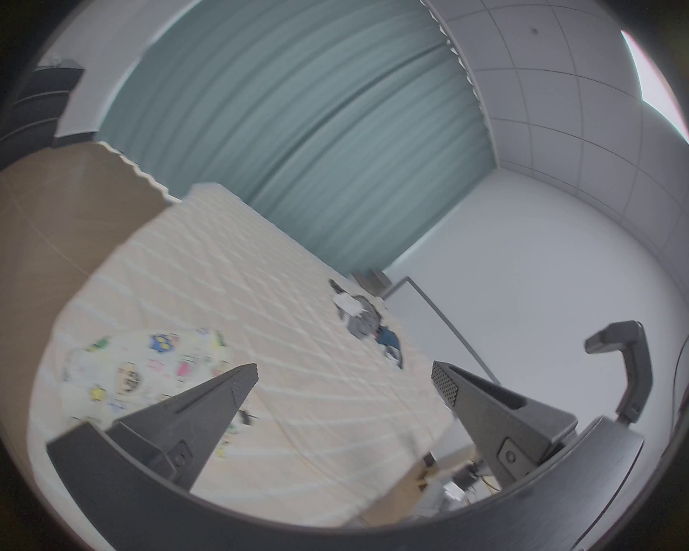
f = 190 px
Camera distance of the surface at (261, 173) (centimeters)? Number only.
125
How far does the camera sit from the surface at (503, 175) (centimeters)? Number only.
185
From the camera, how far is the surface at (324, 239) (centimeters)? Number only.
179
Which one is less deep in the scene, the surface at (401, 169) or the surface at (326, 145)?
surface at (326, 145)
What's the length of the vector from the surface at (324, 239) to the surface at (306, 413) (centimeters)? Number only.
157
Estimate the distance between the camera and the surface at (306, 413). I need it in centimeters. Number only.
39
